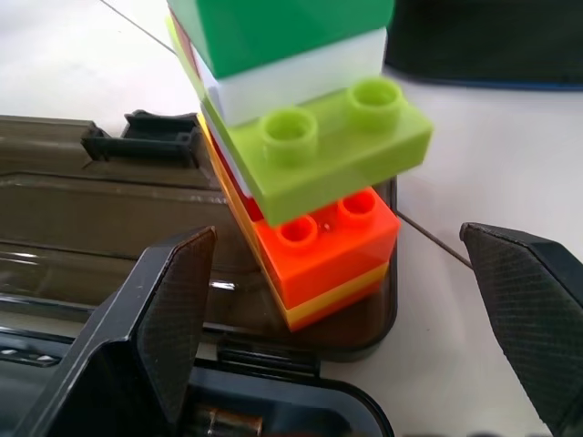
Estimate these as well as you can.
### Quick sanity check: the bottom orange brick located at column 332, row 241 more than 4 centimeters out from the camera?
Yes.

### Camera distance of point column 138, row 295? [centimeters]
6

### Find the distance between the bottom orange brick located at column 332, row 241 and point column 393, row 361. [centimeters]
4

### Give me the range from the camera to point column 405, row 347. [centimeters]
10

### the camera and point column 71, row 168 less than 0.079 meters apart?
No.

